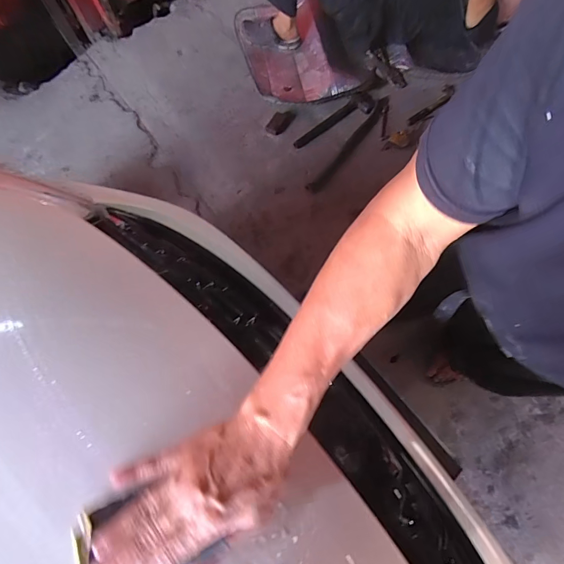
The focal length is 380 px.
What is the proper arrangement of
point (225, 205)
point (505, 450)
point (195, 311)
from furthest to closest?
point (225, 205) > point (505, 450) > point (195, 311)

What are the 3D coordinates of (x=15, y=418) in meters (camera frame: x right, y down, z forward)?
(-0.242, 0.123, 0.344)

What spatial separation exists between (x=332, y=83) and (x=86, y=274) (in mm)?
1465

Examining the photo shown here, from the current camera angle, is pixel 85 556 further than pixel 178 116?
No

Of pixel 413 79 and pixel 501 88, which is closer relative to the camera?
pixel 501 88

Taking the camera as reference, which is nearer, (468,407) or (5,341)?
(5,341)

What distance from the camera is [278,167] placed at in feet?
4.914

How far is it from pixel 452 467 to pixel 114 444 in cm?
57.0

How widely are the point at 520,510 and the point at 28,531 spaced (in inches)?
52.27

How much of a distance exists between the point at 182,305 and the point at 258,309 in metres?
0.173

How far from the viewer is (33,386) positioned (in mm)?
358

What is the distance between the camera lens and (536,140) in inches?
8.35

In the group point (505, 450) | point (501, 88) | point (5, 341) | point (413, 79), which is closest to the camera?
point (501, 88)

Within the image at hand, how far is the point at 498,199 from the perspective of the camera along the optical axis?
0.859 feet

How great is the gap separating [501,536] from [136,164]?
1.755 meters

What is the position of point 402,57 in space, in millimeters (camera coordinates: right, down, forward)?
(524, -975, 1647)

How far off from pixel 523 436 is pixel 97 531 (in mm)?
1291

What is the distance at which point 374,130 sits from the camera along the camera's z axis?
152.2 cm

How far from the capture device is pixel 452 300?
0.525 m

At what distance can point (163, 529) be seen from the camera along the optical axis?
0.998 ft

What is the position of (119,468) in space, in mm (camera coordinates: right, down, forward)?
(-144, 165, 335)

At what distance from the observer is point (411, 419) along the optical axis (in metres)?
0.684

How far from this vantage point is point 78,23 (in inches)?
64.69
